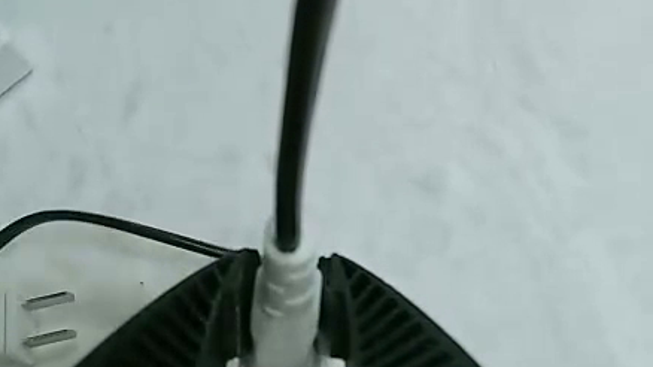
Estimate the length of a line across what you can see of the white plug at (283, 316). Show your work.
True size ≈ 1.3 cm
Edge pixels: (252, 310), (318, 324)
Size in the image = √((318 − 252)² + (324 − 310)²) = 67 px
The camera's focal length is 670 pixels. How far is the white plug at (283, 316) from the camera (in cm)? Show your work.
Depth = focal length × true size / size in the image = 670 × 1.3 / 67 = 13.0 cm
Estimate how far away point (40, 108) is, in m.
0.260
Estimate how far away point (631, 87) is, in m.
0.219
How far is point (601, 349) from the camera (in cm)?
18.4
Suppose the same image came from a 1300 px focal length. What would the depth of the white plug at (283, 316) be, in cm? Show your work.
Depth = focal length × true size / size in the image = 1300 × 1.3 / 67 = 25.2 cm
